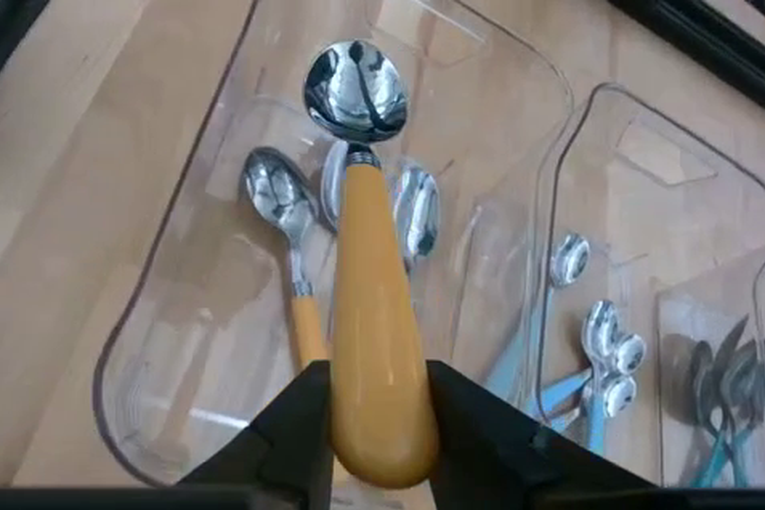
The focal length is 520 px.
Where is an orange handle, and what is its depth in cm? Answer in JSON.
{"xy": [382, 414], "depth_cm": 8.4}
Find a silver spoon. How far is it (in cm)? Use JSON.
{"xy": [568, 262], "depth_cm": 36.1}
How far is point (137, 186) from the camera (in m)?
0.274
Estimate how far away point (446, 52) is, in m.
0.401
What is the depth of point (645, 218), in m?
0.432
